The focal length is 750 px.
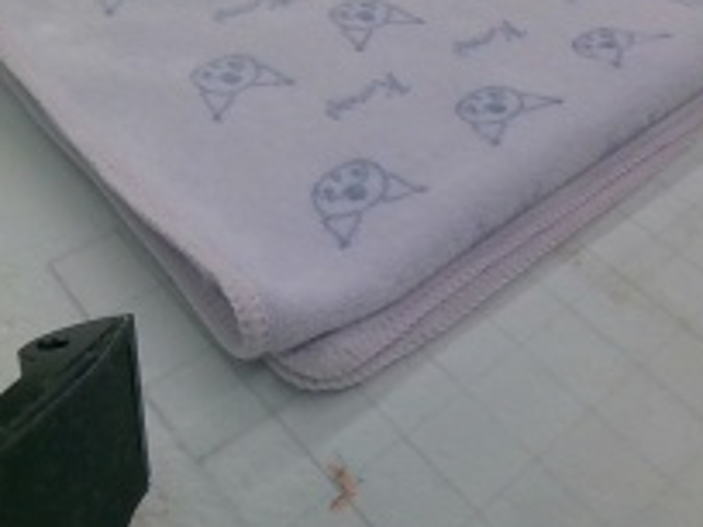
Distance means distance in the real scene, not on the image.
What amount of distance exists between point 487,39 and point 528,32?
0.049 ft

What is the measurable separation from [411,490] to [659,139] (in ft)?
0.47

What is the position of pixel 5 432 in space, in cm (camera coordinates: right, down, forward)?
(-3.1, 1.5, 6.8)

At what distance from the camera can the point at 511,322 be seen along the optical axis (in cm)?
19.1

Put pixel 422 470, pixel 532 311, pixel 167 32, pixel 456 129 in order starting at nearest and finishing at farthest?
1. pixel 422 470
2. pixel 532 311
3. pixel 456 129
4. pixel 167 32

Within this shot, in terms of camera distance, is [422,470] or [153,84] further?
[153,84]

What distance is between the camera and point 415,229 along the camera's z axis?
0.19 metres

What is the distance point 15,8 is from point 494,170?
6.09 inches

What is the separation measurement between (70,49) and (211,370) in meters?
0.12

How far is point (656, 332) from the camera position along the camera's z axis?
191 mm

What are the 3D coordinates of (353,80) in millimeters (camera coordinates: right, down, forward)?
(1, -55, 231)

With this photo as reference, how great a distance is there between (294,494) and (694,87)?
18.6 cm

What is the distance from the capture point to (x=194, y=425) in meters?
0.17

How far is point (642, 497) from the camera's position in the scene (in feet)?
0.53

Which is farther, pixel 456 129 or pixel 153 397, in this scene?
pixel 456 129

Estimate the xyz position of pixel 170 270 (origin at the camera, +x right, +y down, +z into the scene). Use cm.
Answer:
(-4.3, 0.2, 18.1)

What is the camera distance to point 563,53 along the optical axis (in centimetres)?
24.3

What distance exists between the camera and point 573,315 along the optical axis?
19.3 cm

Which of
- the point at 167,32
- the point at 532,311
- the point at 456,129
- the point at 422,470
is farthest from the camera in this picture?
the point at 167,32

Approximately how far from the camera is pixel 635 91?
0.23m

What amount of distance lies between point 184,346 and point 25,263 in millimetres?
50

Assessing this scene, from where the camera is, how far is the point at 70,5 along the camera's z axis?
0.798ft
